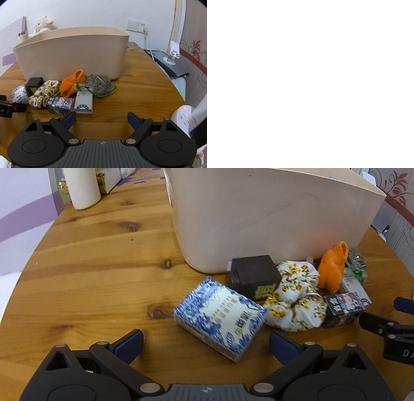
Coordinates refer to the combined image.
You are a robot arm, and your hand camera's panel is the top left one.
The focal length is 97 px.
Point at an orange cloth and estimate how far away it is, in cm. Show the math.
Location: (72, 84)
Opposite edges: (60, 92), (85, 75)
Size in the image = √((85 − 60)² + (92 − 75)²) = 30 px
Physical size ≈ 6.1 cm
Distance = focal length × physical size ÷ size in the image = 97 × 6.1 ÷ 30 = 19.7 cm
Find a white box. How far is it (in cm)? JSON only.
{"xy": [84, 102], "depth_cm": 17.1}
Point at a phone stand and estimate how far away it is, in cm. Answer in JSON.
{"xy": [172, 54], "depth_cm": 42.8}
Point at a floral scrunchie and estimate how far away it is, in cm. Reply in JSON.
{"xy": [43, 91], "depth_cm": 17.2}
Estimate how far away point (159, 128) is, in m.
0.080
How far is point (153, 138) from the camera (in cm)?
5.7
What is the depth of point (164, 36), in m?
0.569
